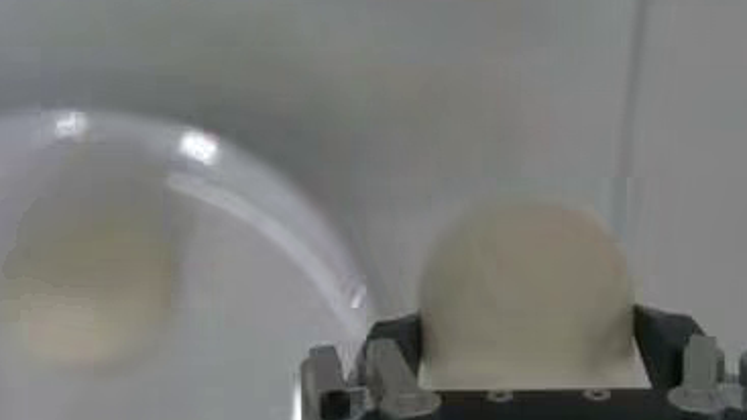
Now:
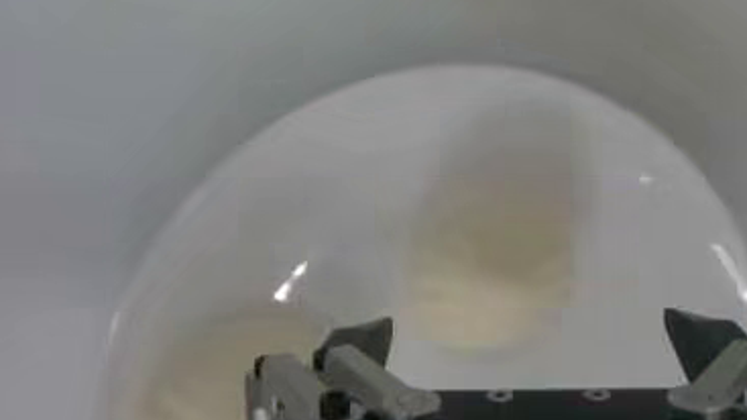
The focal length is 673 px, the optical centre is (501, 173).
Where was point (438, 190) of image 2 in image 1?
[34, 226]
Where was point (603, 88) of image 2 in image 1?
[207, 122]
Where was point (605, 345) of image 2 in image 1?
[226, 347]
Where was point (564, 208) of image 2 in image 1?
[168, 231]
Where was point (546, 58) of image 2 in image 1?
[146, 100]
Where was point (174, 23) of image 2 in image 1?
out of view
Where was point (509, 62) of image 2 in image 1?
[108, 106]
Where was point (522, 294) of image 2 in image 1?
[135, 311]
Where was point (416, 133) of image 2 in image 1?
out of view
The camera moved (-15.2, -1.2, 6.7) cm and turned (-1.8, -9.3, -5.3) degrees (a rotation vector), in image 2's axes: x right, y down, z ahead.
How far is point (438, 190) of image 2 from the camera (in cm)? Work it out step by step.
Same point in image 1: (34, 226)
Lens distortion: small
Without the rotation = (34, 226) rotated by (1.8, 9.3, 5.3) degrees = (179, 166)
Parallax in x = 179 - 438 = -259 px
Pixels from centre = 179 - 501 = -322 px
Depth = (focal length * move right - pixels from centre * move ahead) / parallax = (673 * (-15.2) - (-322) * 6.7) / (-259) = (-10229.6 - (-2157.4)) / (-259) = -8072.2 / (-259) = 31.2 cm
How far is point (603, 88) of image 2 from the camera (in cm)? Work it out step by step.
Same point in image 1: (207, 122)
Lens distortion: small
Without the rotation = (207, 122) rotated by (1.8, 9.3, 5.3) degrees = (335, 83)
Parallax in x = 335 - 603 = -268 px
Pixels from centre = 335 - 501 = -166 px
Depth = (focal length * move right - pixels from centre * move ahead) / parallax = (673 * (-15.2) - (-166) * 6.7) / (-268) = (-10229.6 - (-1112.2)) / (-268) = -9117.4 / (-268) = 34.0 cm
